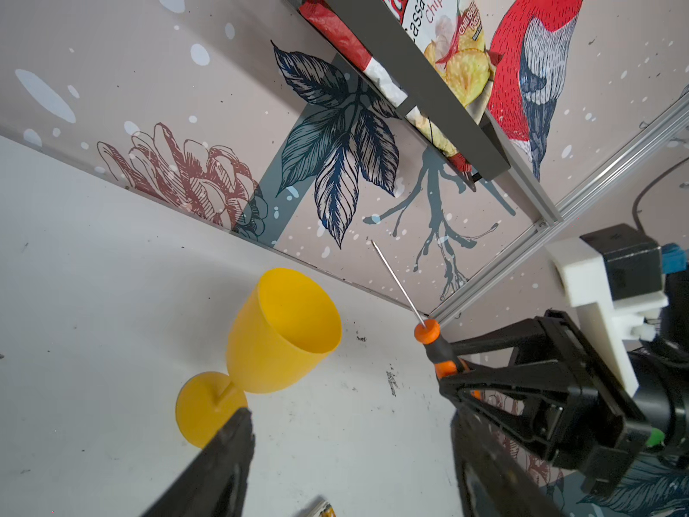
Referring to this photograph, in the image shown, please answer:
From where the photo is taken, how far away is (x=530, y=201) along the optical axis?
692 millimetres

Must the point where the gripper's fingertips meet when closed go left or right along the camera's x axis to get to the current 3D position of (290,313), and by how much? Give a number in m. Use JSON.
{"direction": "left", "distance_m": 0.055}

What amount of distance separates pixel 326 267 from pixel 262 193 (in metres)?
0.227

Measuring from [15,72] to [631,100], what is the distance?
103.7cm

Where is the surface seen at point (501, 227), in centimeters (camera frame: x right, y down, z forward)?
(41.0, -7.7, 74.7)

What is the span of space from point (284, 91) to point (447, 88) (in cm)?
25.0

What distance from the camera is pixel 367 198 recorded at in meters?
0.605

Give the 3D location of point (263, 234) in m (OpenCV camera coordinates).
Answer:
(-0.162, -0.046, 0.587)

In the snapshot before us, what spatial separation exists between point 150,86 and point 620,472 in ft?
1.931

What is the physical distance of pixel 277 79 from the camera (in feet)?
1.420

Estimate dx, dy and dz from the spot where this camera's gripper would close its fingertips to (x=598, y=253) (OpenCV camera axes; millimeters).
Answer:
(138, -51, 60)

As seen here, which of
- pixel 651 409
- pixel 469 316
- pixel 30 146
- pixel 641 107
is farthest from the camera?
pixel 469 316

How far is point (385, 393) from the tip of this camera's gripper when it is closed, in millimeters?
456

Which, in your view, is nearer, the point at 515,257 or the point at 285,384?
the point at 285,384

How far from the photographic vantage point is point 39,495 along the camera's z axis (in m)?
0.206

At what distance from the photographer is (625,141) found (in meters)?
0.653

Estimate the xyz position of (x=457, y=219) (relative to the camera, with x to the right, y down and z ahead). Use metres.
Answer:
(0.275, -0.090, 0.700)

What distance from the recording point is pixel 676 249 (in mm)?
155

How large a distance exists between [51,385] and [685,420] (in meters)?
0.453

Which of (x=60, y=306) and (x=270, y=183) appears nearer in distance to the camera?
(x=60, y=306)

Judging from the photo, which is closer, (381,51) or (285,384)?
(285,384)

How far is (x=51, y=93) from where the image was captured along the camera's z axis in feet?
1.233

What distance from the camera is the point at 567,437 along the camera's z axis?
185 millimetres

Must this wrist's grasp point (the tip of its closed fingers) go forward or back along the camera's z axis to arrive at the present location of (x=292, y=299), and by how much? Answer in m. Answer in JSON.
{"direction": "forward", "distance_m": 0.192}

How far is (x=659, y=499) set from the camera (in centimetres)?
48.3

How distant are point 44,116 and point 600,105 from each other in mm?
959

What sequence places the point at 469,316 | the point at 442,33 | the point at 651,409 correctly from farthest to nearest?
the point at 469,316 > the point at 442,33 > the point at 651,409
